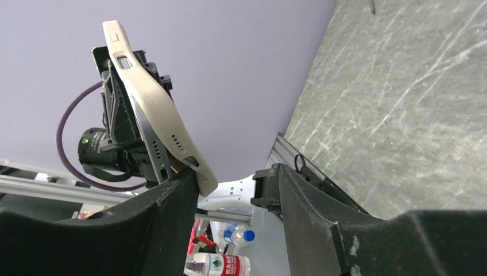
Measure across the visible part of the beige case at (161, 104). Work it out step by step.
Real size ≈ 1.3 cm
Endpoints: (146, 115), (170, 99)
Size in the image = √((170 − 146)² + (115 − 99)²) = 29 px
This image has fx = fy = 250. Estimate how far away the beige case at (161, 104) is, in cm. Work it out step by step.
Distance from the camera = focal length × real size / size in the image = 250 × 1.3 / 29 = 11.2 cm
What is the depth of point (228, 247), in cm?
92.0
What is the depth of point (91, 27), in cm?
59.0
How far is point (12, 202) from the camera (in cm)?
75.3
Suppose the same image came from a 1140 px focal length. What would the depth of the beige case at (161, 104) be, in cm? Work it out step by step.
Distance from the camera = focal length × real size / size in the image = 1140 × 1.3 / 29 = 51.1 cm
